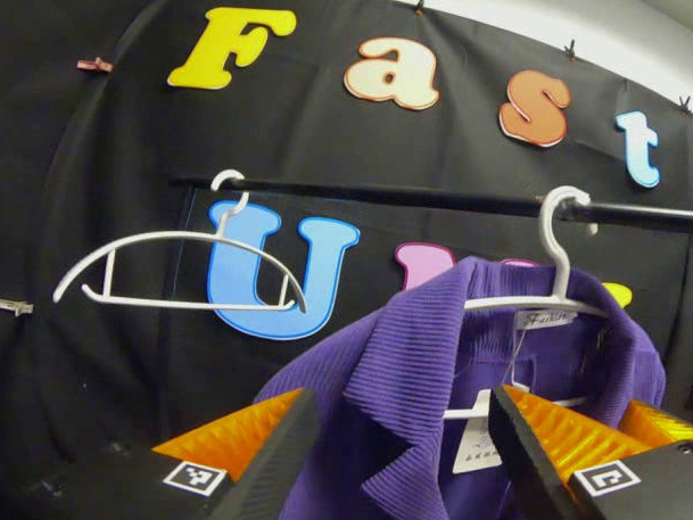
Question: Depth of the point at (363, 382) from the viewer?
(a) 18.4 cm
(b) 36.9 cm
(c) 9.2 cm
Answer: a

Question: From the point at (533, 151), how far is the point at (645, 99)?
(a) 53.2 cm
(b) 105.3 cm
Answer: a

Question: From this vantage point, how far off is the point at (645, 99)?
(a) 73.0 cm
(b) 34.6 cm
Answer: a

Question: Please tell me whether the point at (533, 151) or the point at (651, 2) is farther from the camera.
(a) the point at (533, 151)
(b) the point at (651, 2)
Answer: b

Question: Who's closer to the camera, the point at (369, 258) or the point at (392, 475)?
(a) the point at (392, 475)
(b) the point at (369, 258)
Answer: a

Question: I'd like to know the distance between the point at (651, 2) and the point at (392, 475).
(a) 267.6 cm
(b) 181.0 cm
Answer: a

Question: How far does the camera sit from the point at (212, 106)?
(a) 11.1 cm
(b) 75.5 cm
(c) 39.8 cm
(d) 21.0 cm
Answer: b

